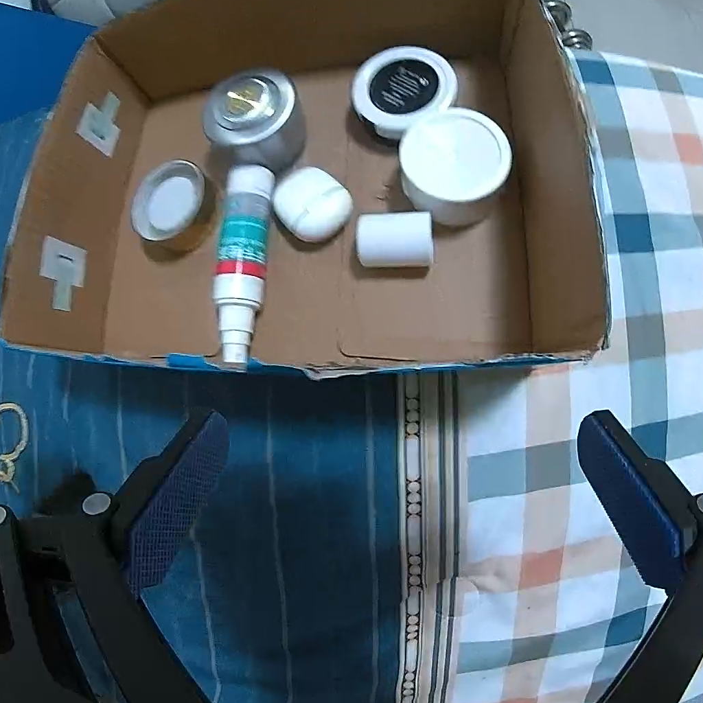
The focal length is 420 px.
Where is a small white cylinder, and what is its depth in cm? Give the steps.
Position in the image: (393, 237)
Endpoints: (355, 240), (432, 239)
Size in the image = √((432 − 355)² + (240 − 239)²) = 77 px
Real size ≈ 4.5 cm
Distance = focal length × real size / size in the image = 420 × 4.5 / 77 = 24.5 cm
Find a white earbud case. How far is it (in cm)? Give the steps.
Position in the image: (313, 203)
Endpoints: (287, 230), (335, 178)
Size in the image = √((335 − 287)² + (230 − 178)²) = 71 px
Real size ≈ 4.5 cm
Distance = focal length × real size / size in the image = 420 × 4.5 / 71 = 26.6 cm
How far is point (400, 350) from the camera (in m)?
0.253
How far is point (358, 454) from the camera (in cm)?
23.8
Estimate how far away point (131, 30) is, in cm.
22.8
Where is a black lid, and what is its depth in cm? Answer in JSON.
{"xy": [406, 86], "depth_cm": 26.4}
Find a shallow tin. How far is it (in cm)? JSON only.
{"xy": [169, 200], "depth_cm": 26.4}
